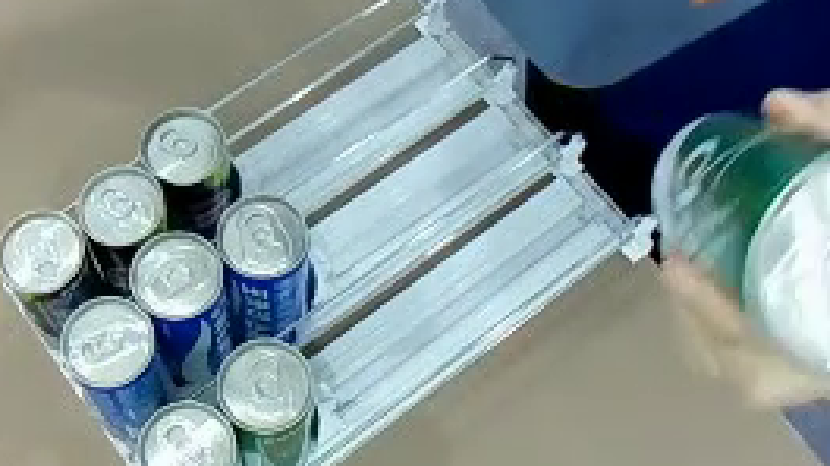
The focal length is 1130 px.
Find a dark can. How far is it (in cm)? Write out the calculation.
Location: (174, 281)
Endpoints: (152, 317), (227, 304)
Apparent size = √((227 - 152)² + (317 - 304)²) = 76 px
Physical size ≈ 4.2 cm
Depth = focal length × physical size / apparent size = 1130 × 4.2 / 76 = 62.4 cm
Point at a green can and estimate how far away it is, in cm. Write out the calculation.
Location: (265, 379)
Endpoints: (234, 423), (313, 392)
Apparent size = √((313 - 234)² + (423 - 392)²) = 85 px
Physical size ≈ 4.5 cm
Depth = focal length × physical size / apparent size = 1130 × 4.5 / 85 = 59.8 cm
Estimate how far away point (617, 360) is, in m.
0.761
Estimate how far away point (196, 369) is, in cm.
67.7
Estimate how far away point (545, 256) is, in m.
0.782
